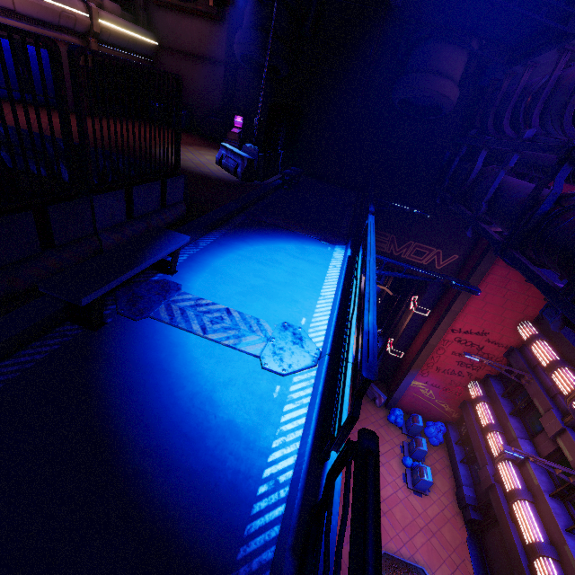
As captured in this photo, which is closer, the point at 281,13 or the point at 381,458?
the point at 281,13

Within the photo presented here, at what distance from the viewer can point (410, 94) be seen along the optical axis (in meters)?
11.6

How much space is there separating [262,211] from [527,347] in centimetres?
1462

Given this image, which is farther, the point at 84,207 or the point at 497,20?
the point at 497,20

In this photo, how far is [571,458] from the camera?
1084cm

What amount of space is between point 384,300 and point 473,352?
12.1 metres

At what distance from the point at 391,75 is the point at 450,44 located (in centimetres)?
324

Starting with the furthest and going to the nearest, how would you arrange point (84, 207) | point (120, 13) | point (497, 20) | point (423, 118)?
point (120, 13)
point (423, 118)
point (497, 20)
point (84, 207)

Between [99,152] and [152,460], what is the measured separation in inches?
285

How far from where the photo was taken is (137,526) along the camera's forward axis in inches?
86.4

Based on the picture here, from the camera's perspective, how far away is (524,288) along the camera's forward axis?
46.6 feet

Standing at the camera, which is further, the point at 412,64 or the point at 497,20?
the point at 412,64

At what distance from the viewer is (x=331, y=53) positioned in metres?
13.9

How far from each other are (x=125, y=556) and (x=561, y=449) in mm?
16607

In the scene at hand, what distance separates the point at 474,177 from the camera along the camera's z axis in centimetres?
1023

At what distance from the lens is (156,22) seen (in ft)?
56.0

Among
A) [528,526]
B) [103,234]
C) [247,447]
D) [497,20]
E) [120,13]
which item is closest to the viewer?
[247,447]

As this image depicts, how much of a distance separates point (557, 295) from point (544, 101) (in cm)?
608

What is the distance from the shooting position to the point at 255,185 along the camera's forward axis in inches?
439

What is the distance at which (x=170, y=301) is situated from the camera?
441cm

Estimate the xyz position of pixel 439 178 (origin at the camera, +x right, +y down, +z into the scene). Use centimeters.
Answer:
(787, -564, 1485)

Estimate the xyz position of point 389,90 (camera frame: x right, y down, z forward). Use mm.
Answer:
(4927, -9528, 13891)

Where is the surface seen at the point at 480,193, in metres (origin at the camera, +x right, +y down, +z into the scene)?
(6.44, -3.14, 9.61)
